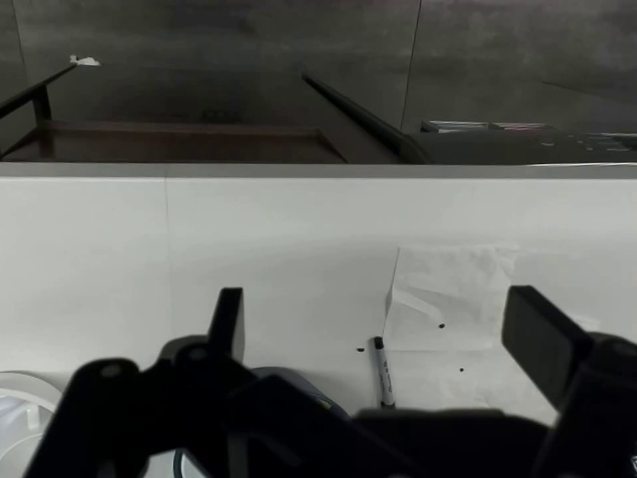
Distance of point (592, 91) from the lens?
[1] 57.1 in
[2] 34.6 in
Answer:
1
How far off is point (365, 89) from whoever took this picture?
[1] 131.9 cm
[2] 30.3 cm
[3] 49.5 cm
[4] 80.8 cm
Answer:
1
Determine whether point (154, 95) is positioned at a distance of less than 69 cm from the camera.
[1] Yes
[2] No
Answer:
2
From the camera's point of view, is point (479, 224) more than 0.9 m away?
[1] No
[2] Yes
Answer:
1
